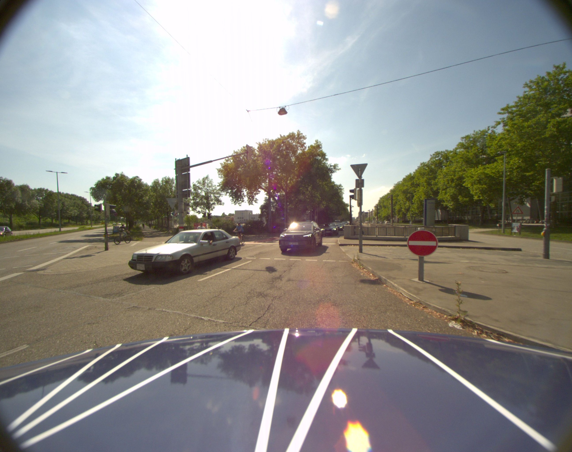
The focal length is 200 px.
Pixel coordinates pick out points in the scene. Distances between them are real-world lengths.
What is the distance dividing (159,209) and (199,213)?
14727mm

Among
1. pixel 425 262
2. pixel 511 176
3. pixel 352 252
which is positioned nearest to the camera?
pixel 425 262

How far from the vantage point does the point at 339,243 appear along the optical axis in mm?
13477

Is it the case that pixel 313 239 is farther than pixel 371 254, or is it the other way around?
pixel 313 239

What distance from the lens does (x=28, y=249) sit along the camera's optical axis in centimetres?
1460

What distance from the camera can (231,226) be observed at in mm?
29511

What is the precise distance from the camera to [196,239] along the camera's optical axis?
8.53 meters

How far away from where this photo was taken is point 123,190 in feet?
83.4

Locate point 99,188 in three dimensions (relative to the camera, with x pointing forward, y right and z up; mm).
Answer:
(25147, -23505, 4924)

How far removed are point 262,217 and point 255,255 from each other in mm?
22878

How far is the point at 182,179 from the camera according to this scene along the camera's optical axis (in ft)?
43.4

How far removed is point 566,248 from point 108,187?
143 ft

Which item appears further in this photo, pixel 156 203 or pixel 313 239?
pixel 156 203

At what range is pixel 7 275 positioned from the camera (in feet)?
23.9

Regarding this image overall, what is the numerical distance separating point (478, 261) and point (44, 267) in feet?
59.6

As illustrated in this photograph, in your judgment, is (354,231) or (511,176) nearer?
(354,231)

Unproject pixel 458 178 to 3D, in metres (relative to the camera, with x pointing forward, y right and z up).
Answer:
(32.94, 28.06, 8.08)

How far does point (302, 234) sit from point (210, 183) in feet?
69.4

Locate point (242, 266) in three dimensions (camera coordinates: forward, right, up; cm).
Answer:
(822, -181, -155)

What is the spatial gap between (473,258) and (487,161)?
35254 mm

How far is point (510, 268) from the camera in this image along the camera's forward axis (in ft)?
20.4

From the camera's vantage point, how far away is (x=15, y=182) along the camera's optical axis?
4331 cm

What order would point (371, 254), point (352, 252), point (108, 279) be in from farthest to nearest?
point (352, 252), point (371, 254), point (108, 279)
